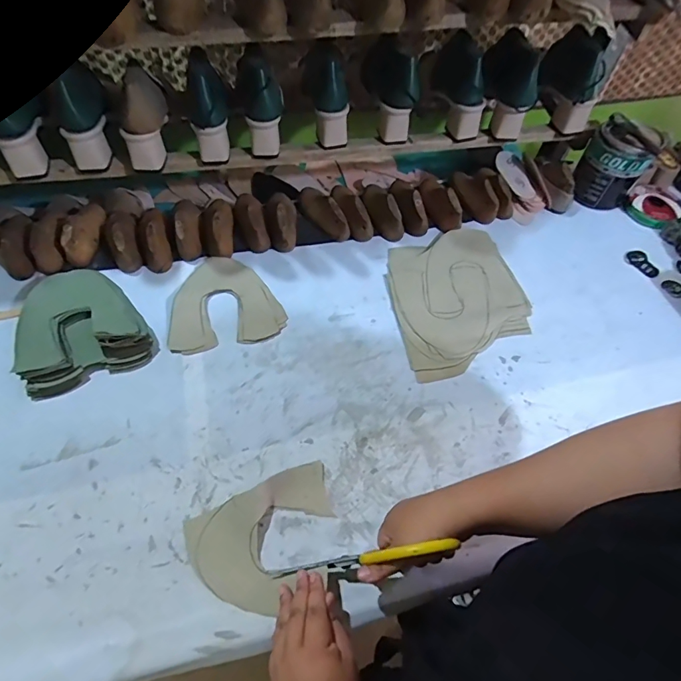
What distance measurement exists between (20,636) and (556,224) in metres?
0.993

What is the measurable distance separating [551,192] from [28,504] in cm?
96.1

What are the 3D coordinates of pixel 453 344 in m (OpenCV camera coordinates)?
(0.175, 0.007, 0.676)

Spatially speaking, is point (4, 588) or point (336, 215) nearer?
point (4, 588)

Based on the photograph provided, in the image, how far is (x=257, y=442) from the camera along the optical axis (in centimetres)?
59.0

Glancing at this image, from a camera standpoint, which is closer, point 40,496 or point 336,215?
point 40,496

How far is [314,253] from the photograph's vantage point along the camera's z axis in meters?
0.772

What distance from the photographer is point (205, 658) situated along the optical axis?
46.4 cm

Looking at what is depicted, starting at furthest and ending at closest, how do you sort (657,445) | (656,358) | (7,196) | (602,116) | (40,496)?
(602,116) → (7,196) → (656,358) → (40,496) → (657,445)

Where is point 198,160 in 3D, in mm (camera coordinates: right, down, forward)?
(-237, -300, 731)

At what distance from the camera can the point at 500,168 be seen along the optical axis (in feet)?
2.872

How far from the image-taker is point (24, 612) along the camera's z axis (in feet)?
1.582

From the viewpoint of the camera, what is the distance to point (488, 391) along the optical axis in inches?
25.29

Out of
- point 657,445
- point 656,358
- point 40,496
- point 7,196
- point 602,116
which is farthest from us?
point 602,116

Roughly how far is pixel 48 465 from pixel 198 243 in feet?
1.290

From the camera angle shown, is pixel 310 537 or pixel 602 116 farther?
pixel 602 116

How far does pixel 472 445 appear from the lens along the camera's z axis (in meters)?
0.601

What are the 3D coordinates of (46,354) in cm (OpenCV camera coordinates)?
(-41.0, 2.0, 60.9)

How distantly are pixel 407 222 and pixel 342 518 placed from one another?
507mm

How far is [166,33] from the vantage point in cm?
55.9

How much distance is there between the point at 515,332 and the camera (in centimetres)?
69.2

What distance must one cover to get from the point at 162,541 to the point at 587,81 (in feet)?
3.113

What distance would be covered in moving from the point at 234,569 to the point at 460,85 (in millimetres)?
804
